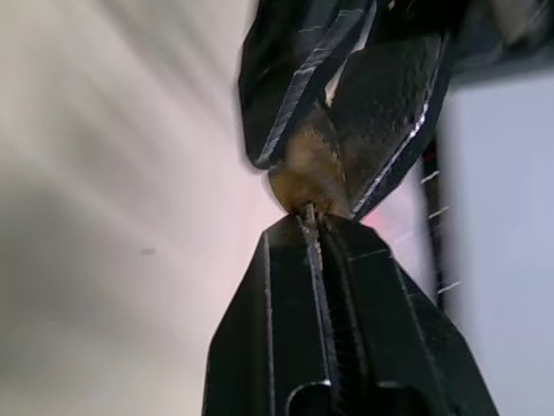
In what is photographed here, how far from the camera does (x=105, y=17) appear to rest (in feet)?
0.763

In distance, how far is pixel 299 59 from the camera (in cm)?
9.9

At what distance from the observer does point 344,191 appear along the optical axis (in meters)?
0.113

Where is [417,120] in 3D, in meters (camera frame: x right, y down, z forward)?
(0.031, -0.019, 0.117)

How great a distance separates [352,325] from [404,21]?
9.1 centimetres

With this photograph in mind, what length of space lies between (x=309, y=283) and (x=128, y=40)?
20.9 centimetres

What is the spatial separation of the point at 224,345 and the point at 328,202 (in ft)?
0.164

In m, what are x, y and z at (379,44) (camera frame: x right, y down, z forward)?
(0.025, -0.040, 0.129)

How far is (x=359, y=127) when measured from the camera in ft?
0.398

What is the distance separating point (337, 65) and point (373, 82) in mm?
24

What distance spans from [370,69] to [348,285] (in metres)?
0.074

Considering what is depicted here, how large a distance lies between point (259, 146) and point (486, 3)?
70mm

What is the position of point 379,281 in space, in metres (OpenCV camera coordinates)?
(0.014, 0.010, 0.071)

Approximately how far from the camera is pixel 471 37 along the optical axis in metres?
0.140

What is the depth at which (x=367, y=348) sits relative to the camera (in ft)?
0.203

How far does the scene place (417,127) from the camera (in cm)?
11.7

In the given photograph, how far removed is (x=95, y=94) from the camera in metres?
0.221

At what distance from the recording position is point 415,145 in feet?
0.388

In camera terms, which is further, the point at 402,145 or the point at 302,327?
the point at 402,145
